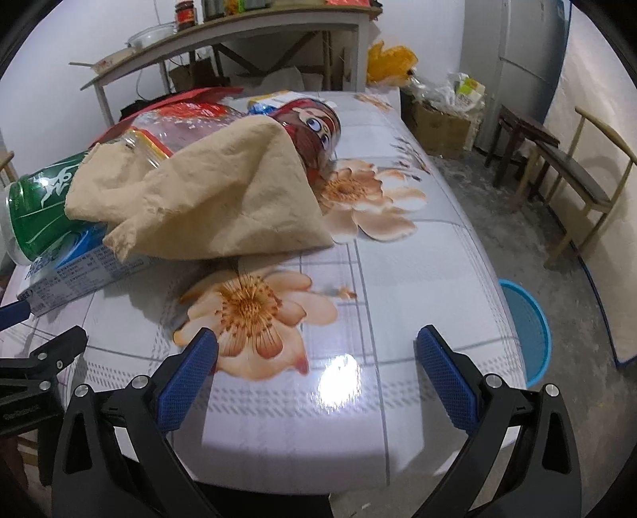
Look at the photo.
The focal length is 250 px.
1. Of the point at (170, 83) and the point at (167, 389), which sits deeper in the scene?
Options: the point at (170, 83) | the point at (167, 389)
the point at (170, 83)
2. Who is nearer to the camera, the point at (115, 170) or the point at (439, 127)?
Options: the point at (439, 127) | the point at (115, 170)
the point at (115, 170)
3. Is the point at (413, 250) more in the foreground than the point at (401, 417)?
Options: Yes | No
No
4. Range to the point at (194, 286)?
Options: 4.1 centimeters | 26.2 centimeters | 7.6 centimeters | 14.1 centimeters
14.1 centimeters
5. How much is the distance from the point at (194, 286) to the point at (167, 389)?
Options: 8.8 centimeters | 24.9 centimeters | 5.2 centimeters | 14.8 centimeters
8.8 centimeters
